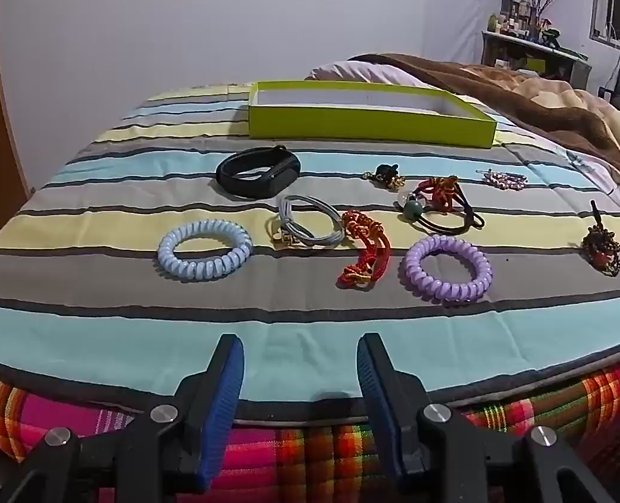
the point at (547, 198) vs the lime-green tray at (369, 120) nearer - the point at (547, 198)
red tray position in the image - not in this picture
